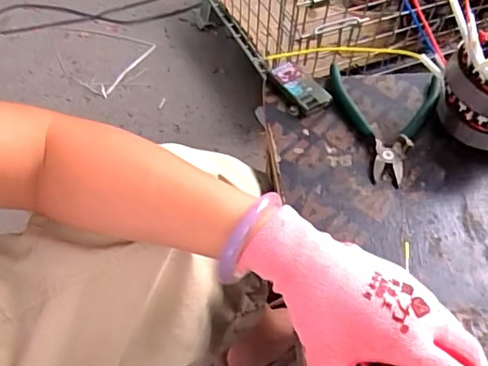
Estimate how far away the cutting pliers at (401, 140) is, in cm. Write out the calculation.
Edges: (332, 63), (397, 188)
True size across the line of sight ≈ 13.7 cm
Size in pixels = √((397 − 332)² + (188 − 63)²) = 141 px
Focal length ≈ 500 px
Distance = focal length × true size / size in pixels = 500 × 13.7 / 141 = 48.6 cm
